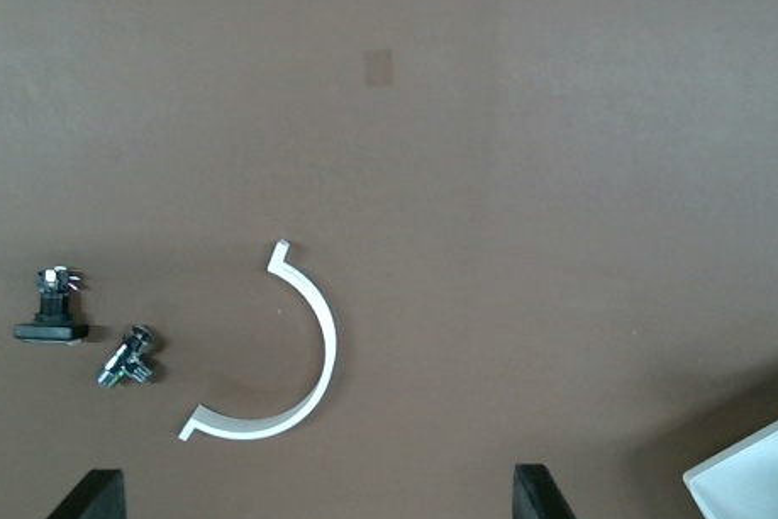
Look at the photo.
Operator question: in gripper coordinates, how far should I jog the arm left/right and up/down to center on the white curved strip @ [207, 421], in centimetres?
left 12.8 centimetres; down 13.8 centimetres
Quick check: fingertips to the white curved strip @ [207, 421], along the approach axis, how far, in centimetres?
39.9 centimetres
